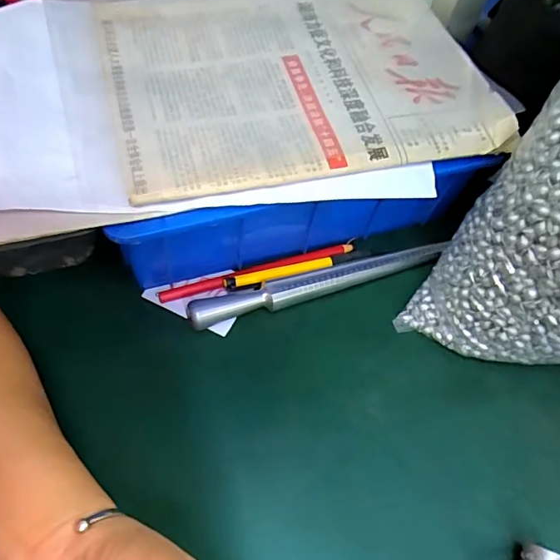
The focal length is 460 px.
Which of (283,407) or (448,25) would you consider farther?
(448,25)

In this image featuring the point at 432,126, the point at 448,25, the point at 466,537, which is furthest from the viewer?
the point at 448,25

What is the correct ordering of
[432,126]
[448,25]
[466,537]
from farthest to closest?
[448,25]
[432,126]
[466,537]

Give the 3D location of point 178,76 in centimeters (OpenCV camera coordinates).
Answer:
(-7.3, -14.4, 33.7)

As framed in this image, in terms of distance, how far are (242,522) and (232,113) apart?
268 millimetres

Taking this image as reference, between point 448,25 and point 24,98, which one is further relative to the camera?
point 448,25

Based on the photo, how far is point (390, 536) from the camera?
0.939ft

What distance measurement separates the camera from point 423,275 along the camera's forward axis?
0.391 metres

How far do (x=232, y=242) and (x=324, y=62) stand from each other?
5.82 inches

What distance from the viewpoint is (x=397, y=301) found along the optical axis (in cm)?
37.7

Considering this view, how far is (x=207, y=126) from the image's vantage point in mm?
313

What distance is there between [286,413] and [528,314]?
0.169 m

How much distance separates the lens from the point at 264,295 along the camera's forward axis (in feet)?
1.131

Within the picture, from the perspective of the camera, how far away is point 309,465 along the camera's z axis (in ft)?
1.000

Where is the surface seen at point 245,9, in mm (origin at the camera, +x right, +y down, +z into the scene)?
(-29, -211, 379)

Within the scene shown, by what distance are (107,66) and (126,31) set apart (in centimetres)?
4.2

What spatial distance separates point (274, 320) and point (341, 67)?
0.627 feet

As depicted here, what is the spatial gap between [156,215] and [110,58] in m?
0.134

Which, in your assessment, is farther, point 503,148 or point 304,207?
point 503,148

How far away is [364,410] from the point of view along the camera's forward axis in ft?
1.088

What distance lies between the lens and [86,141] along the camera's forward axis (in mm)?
299

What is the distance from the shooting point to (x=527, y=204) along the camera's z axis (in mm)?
287

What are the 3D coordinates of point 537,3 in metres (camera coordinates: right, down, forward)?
(0.176, -0.189, 0.348)
